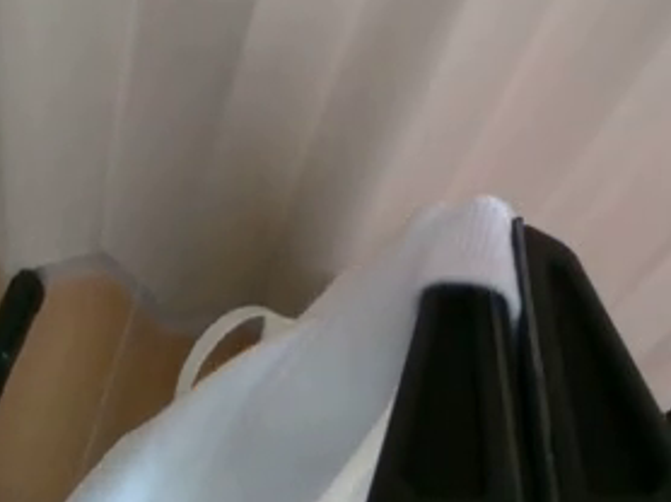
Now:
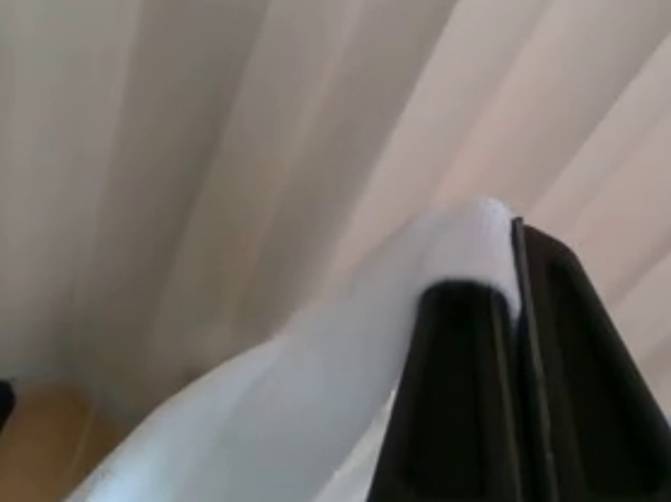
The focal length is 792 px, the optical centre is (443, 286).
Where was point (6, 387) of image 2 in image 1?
[32, 278]
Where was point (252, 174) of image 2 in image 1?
out of view
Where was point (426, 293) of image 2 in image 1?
on the gripper
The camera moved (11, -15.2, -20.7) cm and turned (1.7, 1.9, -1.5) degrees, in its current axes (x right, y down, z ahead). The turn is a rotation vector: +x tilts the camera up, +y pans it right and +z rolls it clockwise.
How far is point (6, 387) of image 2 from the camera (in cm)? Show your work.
Same point in image 1: (32, 278)
Lens distortion: small
Corrected for the turn = (32, 278) rotated by (-1.7, -1.9, 1.5) degrees = (-2, 290)
Shift in y = 290 - 387 = -97 px
Pixels from centre = 290 - 286 = 4 px
Depth = (focal length * move down - pixels from centre * move ahead) / shift = (792 * (-15.2) - 4 * (-20.7)) / (-97) = (-12038.4 - (-82.8)) / (-97) = -11955.6 / (-97) = 123.3 cm
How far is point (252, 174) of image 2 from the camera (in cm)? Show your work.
Same point in image 1: out of view, so can't triangulate
Depth ≈ 86.5 cm
